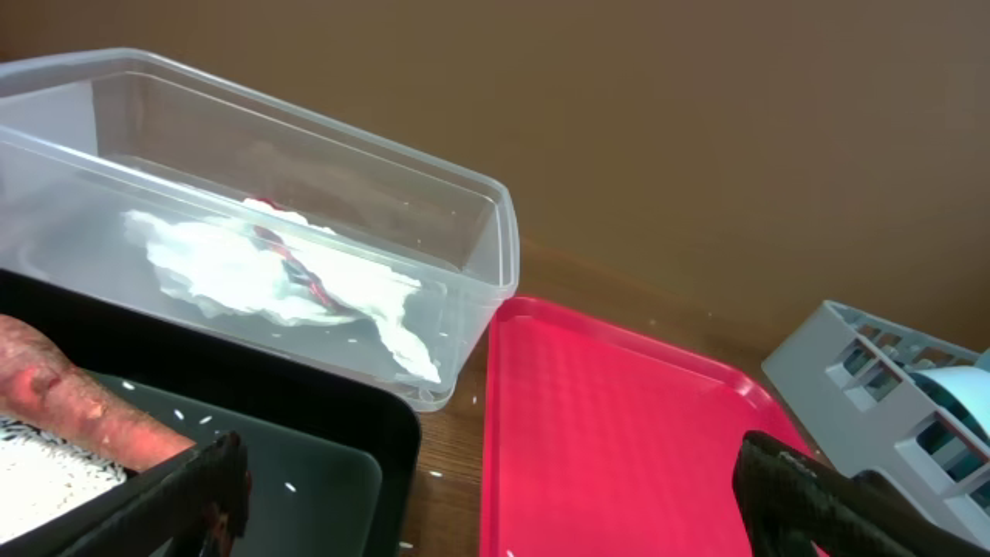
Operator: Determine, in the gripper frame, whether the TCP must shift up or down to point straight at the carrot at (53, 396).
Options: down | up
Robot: down
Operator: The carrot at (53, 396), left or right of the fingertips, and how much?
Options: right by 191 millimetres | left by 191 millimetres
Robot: left by 191 millimetres
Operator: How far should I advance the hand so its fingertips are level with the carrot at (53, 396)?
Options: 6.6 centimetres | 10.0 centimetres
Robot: 10.0 centimetres
